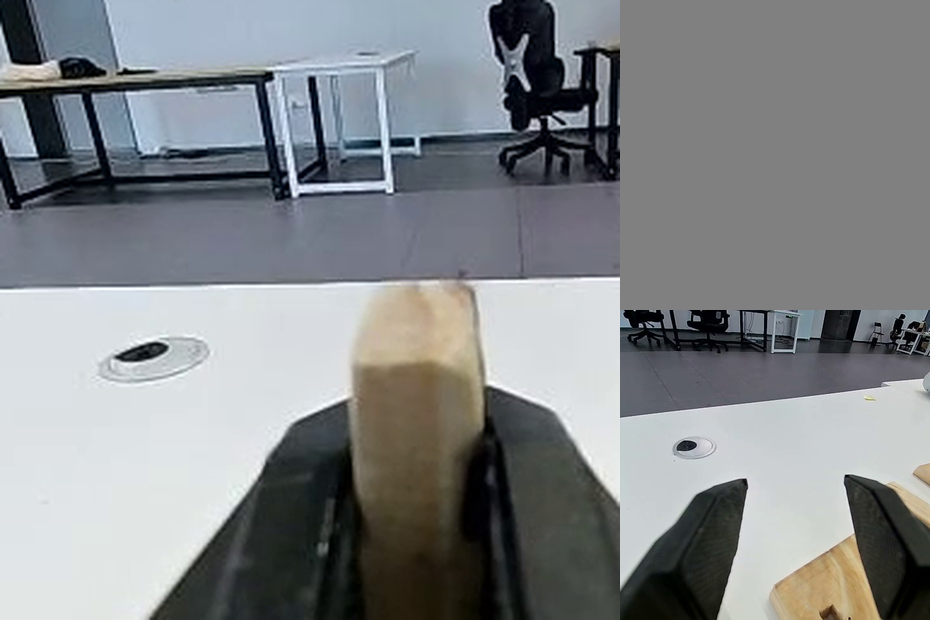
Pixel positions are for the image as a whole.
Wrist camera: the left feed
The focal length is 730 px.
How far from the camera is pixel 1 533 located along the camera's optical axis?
283 millimetres

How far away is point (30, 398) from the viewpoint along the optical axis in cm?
38.2

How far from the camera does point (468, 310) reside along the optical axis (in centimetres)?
7.6

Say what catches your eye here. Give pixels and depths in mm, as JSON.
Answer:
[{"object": "thin wooden strip", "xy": [418, 331], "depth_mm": 70}]

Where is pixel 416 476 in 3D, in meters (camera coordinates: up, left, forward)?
(-0.016, -0.010, 0.068)

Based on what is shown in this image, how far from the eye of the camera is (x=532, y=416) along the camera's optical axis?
7.4 centimetres

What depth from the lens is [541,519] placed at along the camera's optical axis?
0.06 metres

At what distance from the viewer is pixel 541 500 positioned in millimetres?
63

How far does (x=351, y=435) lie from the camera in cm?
7.5

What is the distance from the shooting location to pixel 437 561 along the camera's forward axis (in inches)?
2.75
